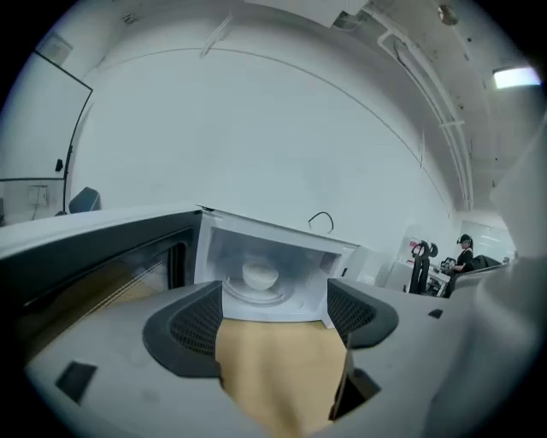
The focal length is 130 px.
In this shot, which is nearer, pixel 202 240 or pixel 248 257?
pixel 202 240

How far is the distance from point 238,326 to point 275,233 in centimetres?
22.8

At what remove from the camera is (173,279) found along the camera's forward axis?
13.9 centimetres

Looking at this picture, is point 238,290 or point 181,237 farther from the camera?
point 238,290

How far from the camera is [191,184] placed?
643mm

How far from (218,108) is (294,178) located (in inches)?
24.97

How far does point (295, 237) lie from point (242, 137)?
2.273 feet

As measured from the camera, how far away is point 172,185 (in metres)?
0.617

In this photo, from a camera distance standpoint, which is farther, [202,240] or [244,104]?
[244,104]

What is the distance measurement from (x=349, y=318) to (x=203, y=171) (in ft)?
2.635

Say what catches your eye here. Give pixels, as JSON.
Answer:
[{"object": "white bowl", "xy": [259, 276]}]

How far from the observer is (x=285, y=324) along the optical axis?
0.877ft

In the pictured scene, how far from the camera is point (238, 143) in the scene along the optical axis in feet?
2.158

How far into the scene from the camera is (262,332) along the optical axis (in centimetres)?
23.1

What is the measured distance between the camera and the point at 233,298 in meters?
0.265

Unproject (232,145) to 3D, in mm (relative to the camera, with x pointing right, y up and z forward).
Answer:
(-244, 409, 654)

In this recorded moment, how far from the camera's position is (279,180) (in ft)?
2.445

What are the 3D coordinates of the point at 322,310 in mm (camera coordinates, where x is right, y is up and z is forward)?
(123, -242, 282)
